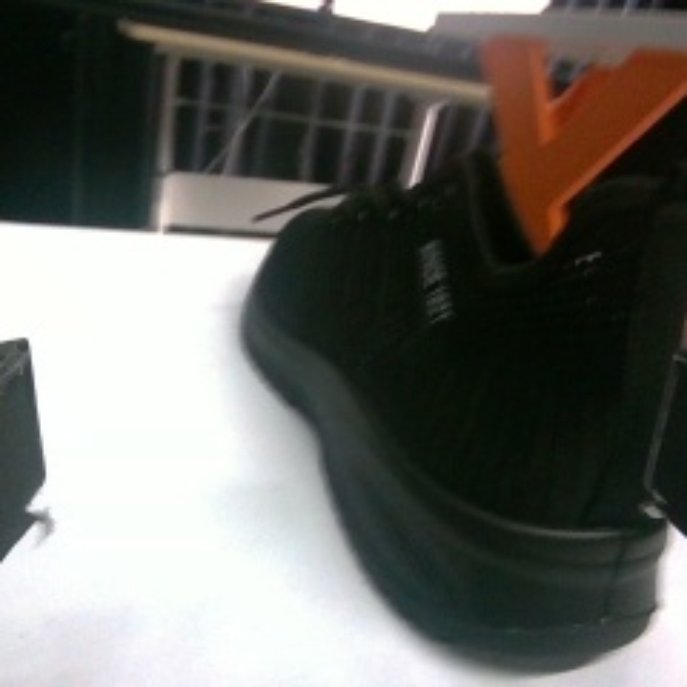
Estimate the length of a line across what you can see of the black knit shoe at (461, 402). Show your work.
Real size ≈ 13.8 cm
Edges: (413, 621), (507, 202)
Size in pixels = sqrt((507 - 413)^2 + (621 - 202)^2) = 429 px
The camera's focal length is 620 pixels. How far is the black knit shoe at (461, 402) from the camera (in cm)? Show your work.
Distance = focal length * real size / size in pixels = 620 * 13.8 / 429 = 19.9 cm
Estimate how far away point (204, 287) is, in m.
0.368
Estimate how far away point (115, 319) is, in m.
0.314
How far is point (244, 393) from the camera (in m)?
0.268
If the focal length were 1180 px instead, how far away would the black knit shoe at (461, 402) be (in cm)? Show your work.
Distance = focal length * real size / size in pixels = 1180 * 13.8 / 429 = 38.0 cm
